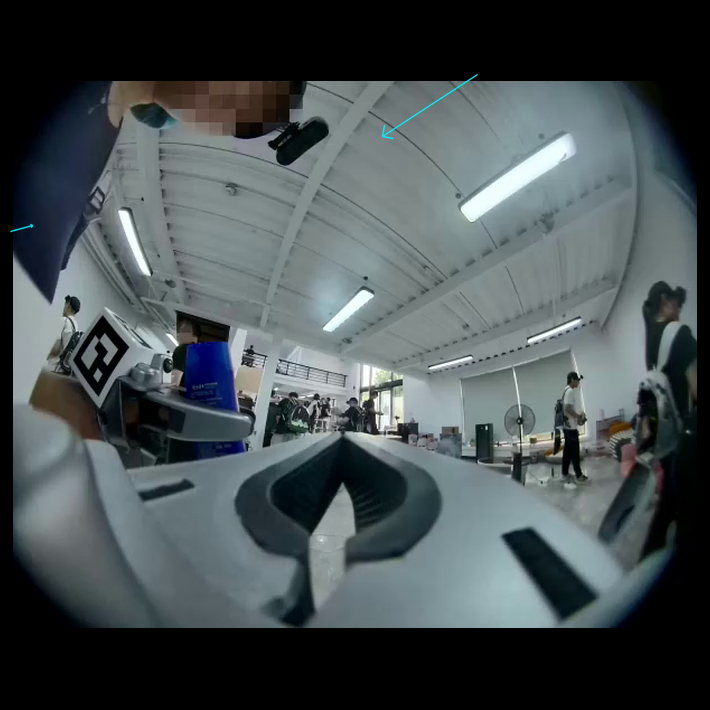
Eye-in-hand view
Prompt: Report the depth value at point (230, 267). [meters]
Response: roughly 1.81 m

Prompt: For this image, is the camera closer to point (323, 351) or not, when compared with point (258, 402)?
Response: no

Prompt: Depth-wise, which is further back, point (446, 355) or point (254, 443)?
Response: point (446, 355)

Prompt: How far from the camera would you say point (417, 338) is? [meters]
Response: roughly 3.42 m

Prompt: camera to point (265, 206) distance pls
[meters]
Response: roughly 1.15 m

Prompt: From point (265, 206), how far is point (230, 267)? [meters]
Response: roughly 1.10 m

